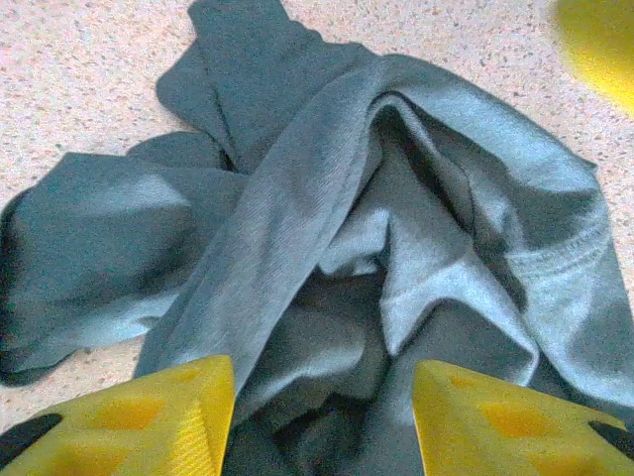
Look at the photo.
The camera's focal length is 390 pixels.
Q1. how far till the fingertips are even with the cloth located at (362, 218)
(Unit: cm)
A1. 4.2 centimeters.

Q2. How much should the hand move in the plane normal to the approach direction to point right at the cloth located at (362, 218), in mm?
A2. 12 millimeters to the right and 24 millimeters up.

